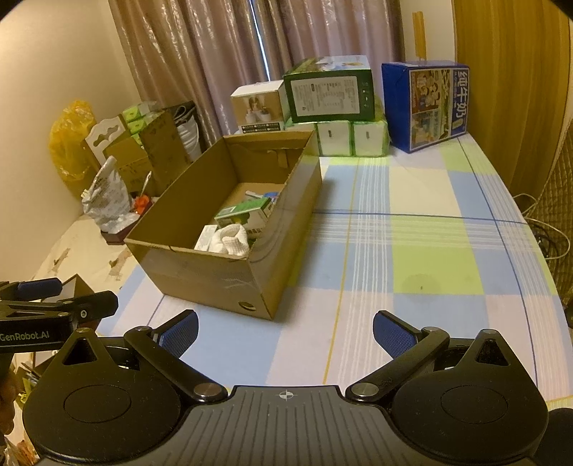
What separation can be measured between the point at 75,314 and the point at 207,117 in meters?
1.788

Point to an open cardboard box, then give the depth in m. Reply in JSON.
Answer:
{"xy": [200, 272], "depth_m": 0.323}

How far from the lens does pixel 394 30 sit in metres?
1.027

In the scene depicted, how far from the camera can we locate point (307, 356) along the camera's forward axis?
1.043 ft

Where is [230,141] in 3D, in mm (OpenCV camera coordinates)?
(-122, -236, 552)

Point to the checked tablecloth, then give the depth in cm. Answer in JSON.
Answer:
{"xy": [412, 251], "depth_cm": 40.4}

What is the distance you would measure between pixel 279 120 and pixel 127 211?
0.891m

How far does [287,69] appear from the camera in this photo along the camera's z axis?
1340mm

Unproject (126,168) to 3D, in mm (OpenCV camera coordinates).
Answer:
(-806, -405, 1147)

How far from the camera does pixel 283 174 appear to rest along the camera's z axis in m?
0.575

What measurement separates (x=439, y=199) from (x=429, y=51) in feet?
2.491

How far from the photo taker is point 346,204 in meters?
0.514

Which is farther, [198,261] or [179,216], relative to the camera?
[179,216]

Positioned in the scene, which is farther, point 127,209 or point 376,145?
point 127,209

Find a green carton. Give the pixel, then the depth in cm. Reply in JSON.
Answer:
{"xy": [245, 213], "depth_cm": 41.9}

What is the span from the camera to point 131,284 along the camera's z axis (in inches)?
18.29

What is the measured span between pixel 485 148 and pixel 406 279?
72.2 cm

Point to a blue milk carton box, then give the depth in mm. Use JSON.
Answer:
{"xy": [426, 104], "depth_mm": 524}

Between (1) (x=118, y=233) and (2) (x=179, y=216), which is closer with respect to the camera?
(2) (x=179, y=216)

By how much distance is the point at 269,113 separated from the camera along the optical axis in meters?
0.630

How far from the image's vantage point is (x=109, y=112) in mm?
1466

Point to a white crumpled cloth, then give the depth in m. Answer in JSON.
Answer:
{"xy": [232, 240], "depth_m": 0.392}
